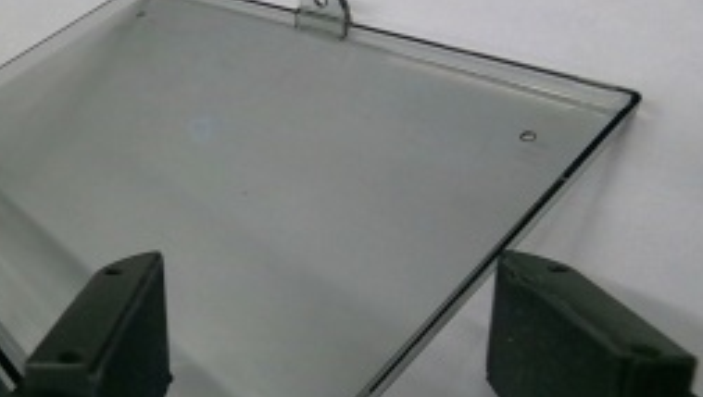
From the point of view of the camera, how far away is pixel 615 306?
0.083 m

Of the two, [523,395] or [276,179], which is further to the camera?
[276,179]

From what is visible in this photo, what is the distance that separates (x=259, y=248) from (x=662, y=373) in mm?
99

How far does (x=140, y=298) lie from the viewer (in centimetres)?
8.0

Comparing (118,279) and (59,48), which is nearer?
(118,279)

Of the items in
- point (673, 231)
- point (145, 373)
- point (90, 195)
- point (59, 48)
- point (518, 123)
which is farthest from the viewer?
point (59, 48)

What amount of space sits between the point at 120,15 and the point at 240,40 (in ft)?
0.230

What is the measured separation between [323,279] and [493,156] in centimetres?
4.7

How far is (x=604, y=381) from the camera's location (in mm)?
73

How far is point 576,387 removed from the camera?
3.08 inches

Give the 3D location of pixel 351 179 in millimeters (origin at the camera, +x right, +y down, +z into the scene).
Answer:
(0, -5, 152)

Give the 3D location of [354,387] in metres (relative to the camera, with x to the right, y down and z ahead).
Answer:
(0.001, 0.039, 0.123)

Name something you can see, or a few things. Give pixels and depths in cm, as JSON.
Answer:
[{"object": "lid", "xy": [248, 240], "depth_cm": 15.3}]

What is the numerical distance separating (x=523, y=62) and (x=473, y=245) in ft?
0.162

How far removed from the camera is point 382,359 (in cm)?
12.4

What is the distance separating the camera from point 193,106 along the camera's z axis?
0.190m

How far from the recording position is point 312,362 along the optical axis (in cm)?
12.9

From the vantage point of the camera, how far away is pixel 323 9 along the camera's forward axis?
18.9 centimetres
